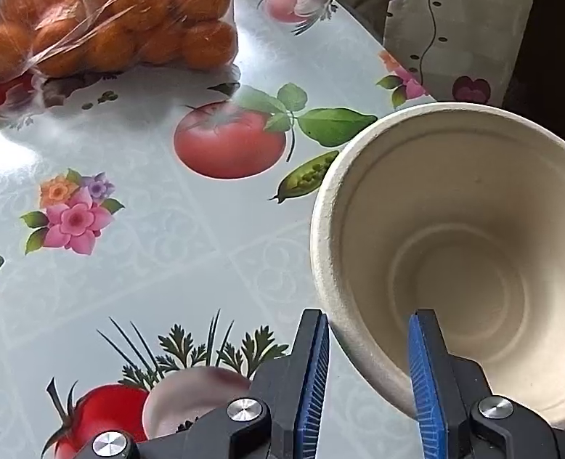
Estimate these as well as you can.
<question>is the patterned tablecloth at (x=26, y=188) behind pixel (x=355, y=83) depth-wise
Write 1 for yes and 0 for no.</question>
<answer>0</answer>
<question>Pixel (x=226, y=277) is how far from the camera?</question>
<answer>8.5 inches</answer>
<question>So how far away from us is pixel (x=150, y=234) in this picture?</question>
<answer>8.8 inches</answer>
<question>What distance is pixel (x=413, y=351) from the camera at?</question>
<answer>4.2 inches</answer>
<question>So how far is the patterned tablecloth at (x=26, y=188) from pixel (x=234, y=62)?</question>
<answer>6.8 inches</answer>
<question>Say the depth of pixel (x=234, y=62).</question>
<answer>12.3 inches</answer>
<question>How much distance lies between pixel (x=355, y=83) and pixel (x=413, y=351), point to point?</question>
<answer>9.3 inches</answer>
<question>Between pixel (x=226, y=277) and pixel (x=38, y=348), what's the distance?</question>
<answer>4.0 inches</answer>
